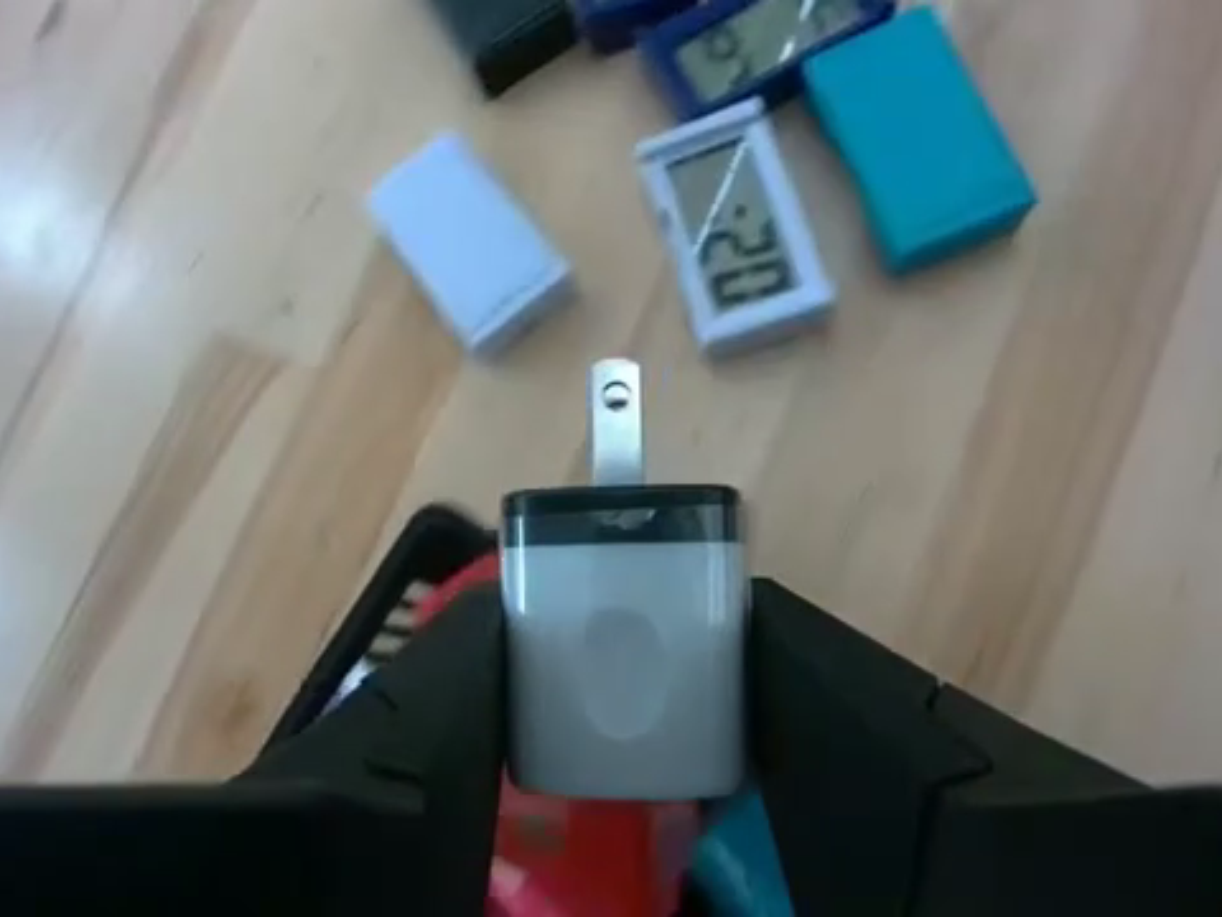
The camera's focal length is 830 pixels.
- required jaw opening for the white block located at x=469, y=240: 35 mm
- the teal block located at x=920, y=136 range from camera: 207 mm
- the white block located at x=469, y=240 vs the white plug adapter farther: the white block
